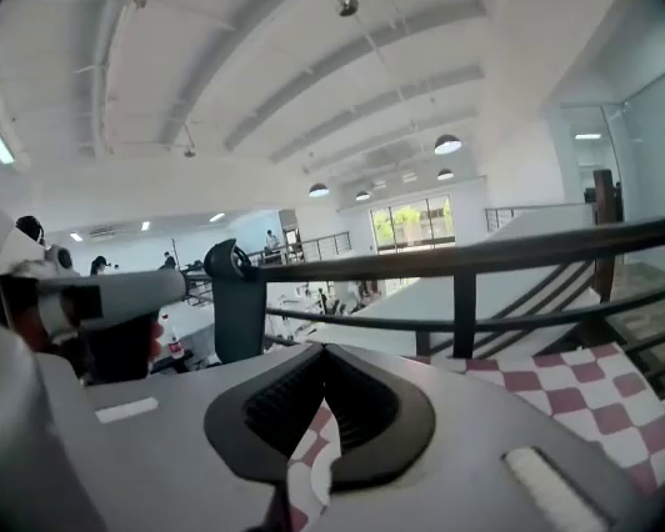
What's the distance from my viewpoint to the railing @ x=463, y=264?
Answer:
0.43 meters.
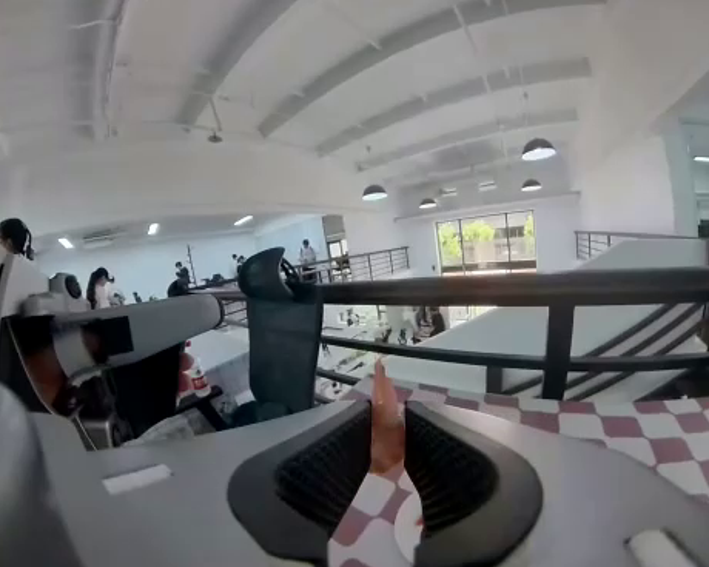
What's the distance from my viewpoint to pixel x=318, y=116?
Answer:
3.66 meters.
